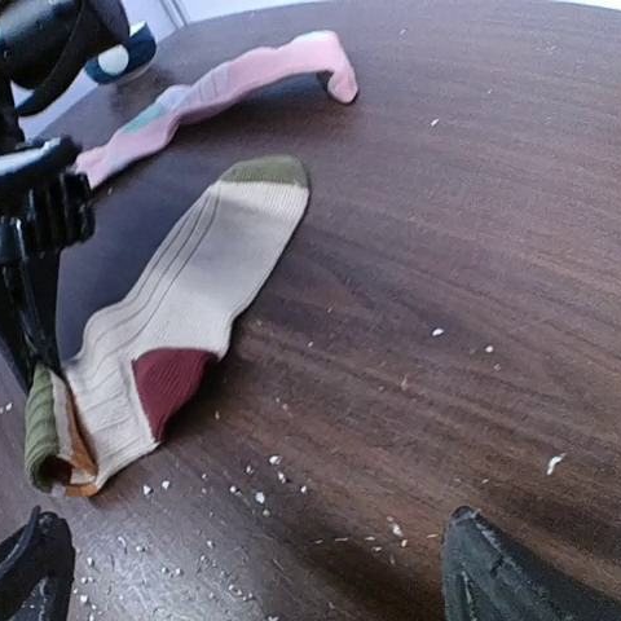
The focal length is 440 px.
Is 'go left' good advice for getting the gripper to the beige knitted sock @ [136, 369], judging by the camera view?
yes
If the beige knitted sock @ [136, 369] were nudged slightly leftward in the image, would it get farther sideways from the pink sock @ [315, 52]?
yes
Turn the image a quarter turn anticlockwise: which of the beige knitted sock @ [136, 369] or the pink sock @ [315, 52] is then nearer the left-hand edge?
the pink sock
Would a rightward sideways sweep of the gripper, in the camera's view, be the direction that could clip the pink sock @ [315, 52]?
yes
